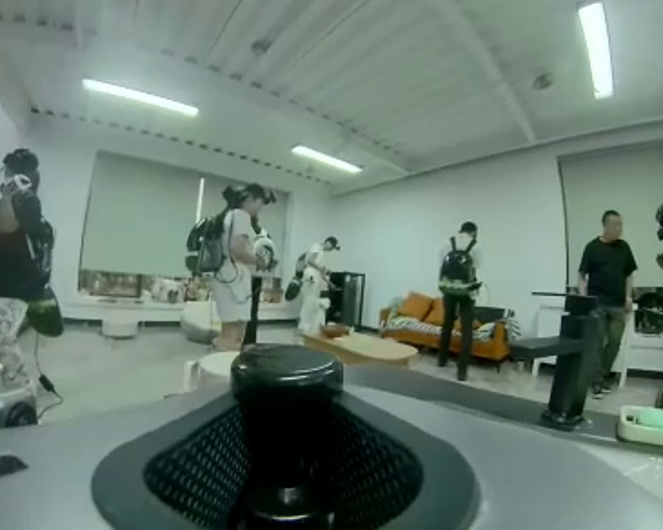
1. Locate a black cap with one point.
(x=287, y=403)
